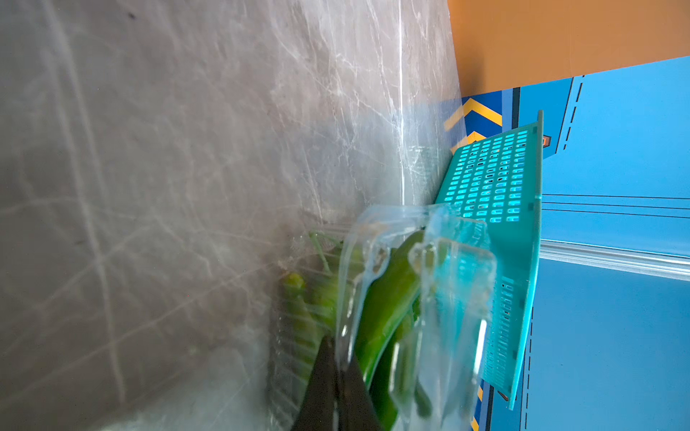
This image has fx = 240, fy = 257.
Quick one: depth of the point at (131, 112) (meters)?
~0.070m
Quick one: depth of the point at (68, 406) (meters)?
~0.065m
Quick one: depth of the point at (282, 365) (meters)?
~0.123m
Quick one: depth of the point at (279, 149) (meters)?
~0.113m
Quick one: depth of the point at (620, 109) (meters)?
~0.375m
